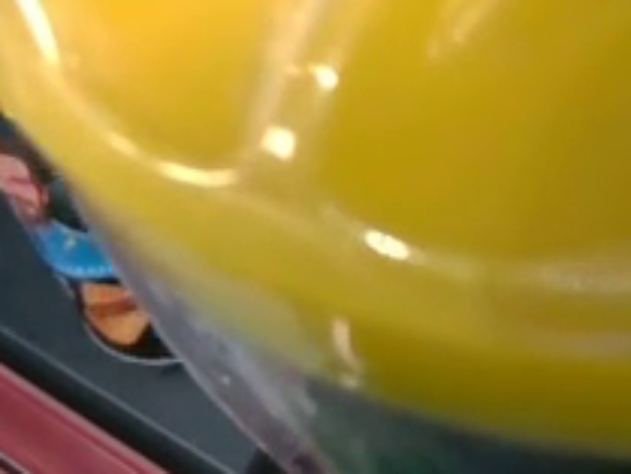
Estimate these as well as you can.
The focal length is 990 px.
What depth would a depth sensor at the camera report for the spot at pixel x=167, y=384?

36.6 centimeters

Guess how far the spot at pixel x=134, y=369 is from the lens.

37.3 centimeters

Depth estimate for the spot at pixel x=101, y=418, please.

36.5 centimeters

